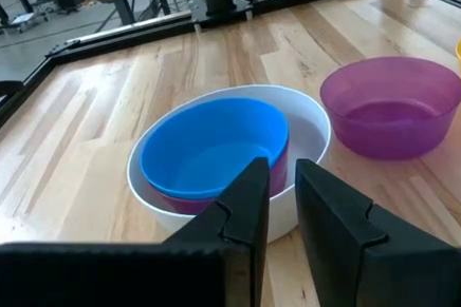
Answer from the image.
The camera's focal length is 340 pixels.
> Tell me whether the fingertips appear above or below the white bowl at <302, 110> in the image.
Below
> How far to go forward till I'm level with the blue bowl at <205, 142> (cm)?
21.3 cm
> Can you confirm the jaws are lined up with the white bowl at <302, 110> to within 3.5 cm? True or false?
False
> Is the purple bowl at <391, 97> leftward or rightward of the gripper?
Right
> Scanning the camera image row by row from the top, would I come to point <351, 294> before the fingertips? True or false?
False
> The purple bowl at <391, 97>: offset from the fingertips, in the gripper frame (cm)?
Right: 14.0 cm, then down: 4.8 cm, then forward: 26.0 cm
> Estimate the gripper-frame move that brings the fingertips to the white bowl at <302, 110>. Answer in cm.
Right: 3.4 cm, then down: 4.1 cm, then forward: 19.4 cm
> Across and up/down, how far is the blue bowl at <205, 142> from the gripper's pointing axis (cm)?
Left: 5.7 cm, then down: 8.1 cm
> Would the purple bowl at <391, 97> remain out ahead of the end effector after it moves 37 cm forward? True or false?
False
